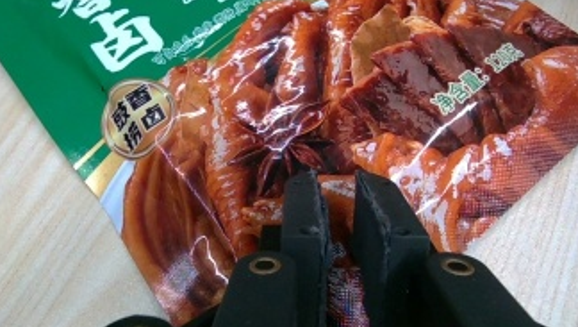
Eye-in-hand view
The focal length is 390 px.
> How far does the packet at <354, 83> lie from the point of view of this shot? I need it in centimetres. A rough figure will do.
Approx. 12 cm
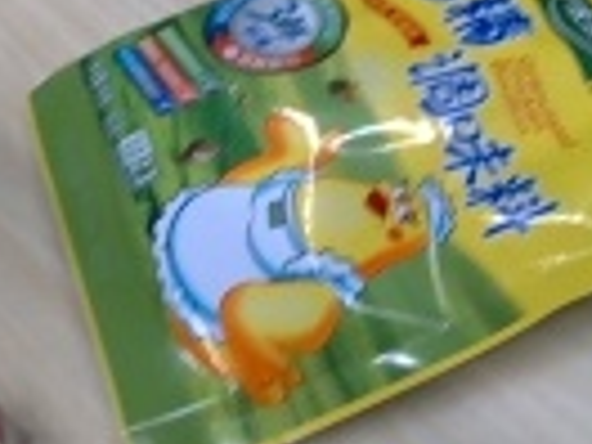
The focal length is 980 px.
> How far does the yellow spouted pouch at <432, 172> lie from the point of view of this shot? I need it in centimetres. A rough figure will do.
Approx. 26 cm
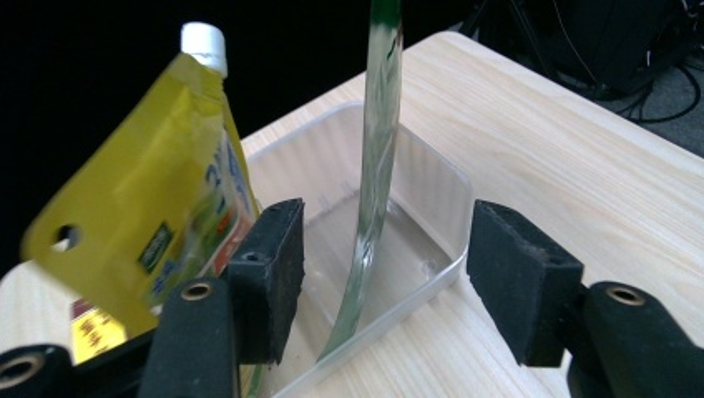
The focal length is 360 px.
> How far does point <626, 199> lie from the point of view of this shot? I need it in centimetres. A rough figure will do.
Approx. 29 cm
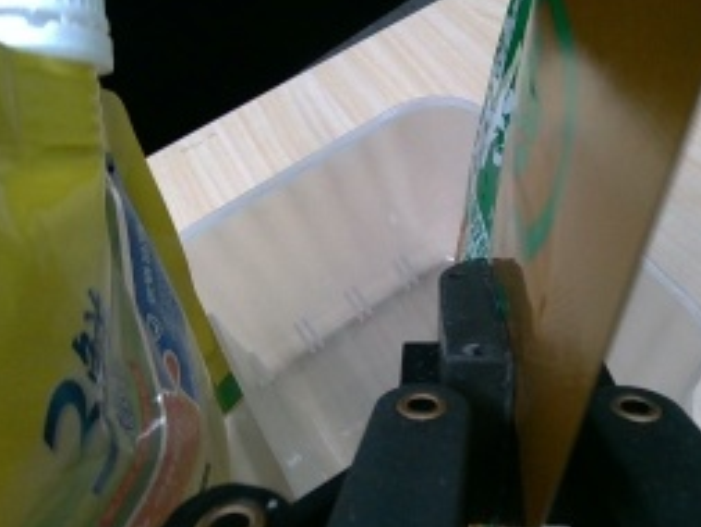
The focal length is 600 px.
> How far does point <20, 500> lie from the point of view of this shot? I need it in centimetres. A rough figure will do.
Approx. 9 cm
